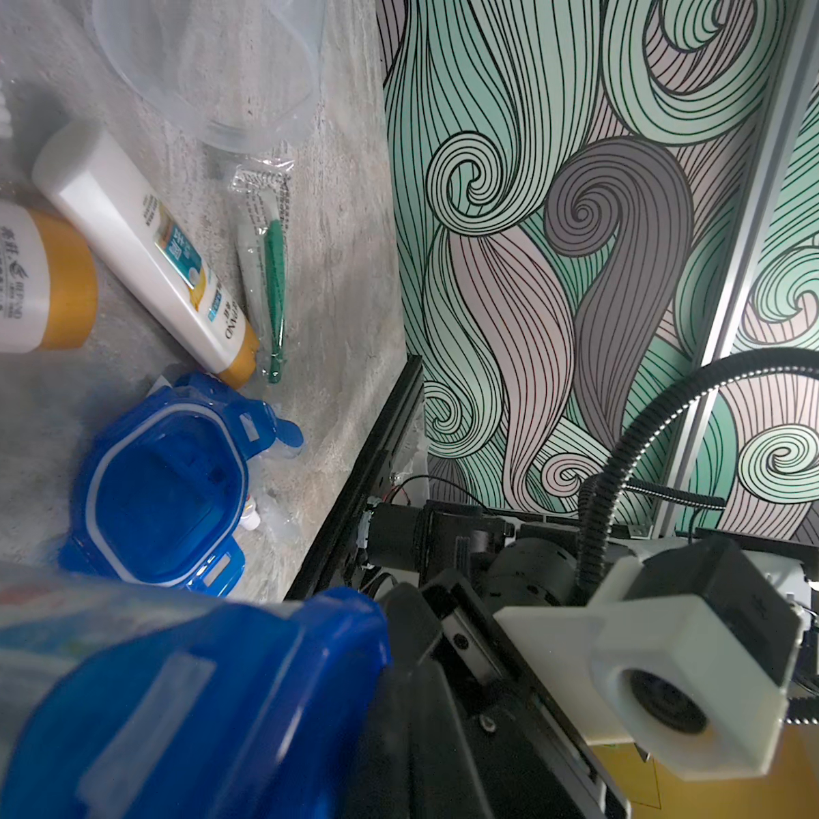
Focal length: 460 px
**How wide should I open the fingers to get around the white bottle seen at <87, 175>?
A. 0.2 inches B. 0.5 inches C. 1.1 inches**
C.

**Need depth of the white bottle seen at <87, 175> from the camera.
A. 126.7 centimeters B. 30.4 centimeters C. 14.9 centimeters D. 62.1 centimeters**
C.

